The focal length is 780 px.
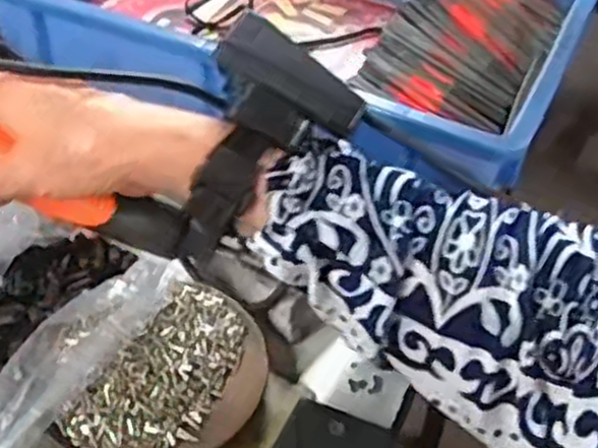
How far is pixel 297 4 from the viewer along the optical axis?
2.415 feet

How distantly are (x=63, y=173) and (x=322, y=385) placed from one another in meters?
0.178

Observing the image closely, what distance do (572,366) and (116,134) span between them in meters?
0.219

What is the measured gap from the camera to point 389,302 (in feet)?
1.113

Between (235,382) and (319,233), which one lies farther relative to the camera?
(235,382)

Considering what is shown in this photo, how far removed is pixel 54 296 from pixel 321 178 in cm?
19.2

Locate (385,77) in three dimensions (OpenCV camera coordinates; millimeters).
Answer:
(59, -100, 529)

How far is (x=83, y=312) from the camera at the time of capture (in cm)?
41.1

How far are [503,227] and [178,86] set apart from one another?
0.165 m

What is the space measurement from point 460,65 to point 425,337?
0.259m

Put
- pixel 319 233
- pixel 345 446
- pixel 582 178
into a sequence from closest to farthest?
1. pixel 319 233
2. pixel 345 446
3. pixel 582 178

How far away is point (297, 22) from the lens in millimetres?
706

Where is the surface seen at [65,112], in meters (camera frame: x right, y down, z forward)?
(-0.103, -0.050, 0.340)

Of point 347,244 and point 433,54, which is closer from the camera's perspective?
point 347,244

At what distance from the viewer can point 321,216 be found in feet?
1.094

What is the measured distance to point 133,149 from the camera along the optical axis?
334mm

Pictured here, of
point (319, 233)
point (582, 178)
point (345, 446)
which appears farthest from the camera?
point (582, 178)

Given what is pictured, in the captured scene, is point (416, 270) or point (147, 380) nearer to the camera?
point (416, 270)

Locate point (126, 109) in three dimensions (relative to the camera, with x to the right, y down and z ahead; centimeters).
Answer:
(-7.7, -5.2, 34.6)

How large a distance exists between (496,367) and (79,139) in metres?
0.206

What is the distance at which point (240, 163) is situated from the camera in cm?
33.2

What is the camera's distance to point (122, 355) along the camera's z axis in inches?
15.50

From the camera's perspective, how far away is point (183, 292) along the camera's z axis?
1.417 feet
